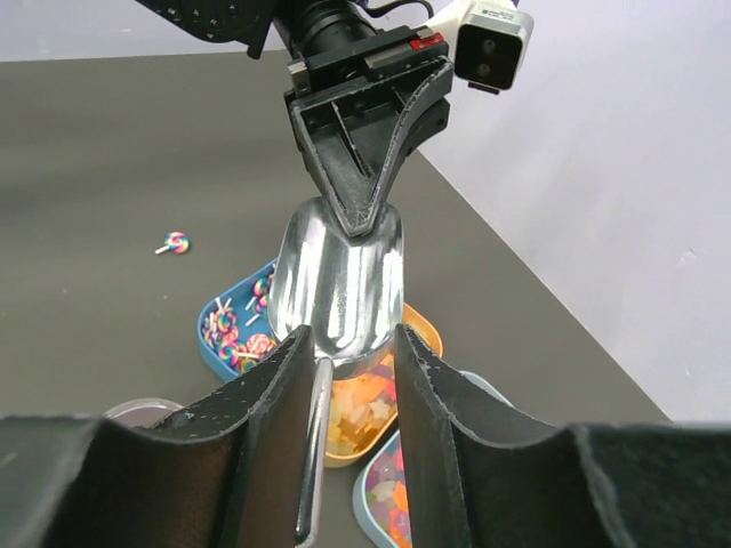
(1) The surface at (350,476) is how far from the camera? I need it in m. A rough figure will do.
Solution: The camera is 0.41m from the surface at (350,476).
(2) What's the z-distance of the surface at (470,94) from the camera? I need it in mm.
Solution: It's roughly 671mm from the lens.
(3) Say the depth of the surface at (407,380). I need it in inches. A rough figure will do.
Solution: 5in from the camera.
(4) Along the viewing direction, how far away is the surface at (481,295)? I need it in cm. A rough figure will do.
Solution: Its depth is about 61cm.
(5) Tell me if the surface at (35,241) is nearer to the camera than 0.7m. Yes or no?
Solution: Yes
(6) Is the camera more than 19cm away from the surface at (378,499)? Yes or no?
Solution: Yes
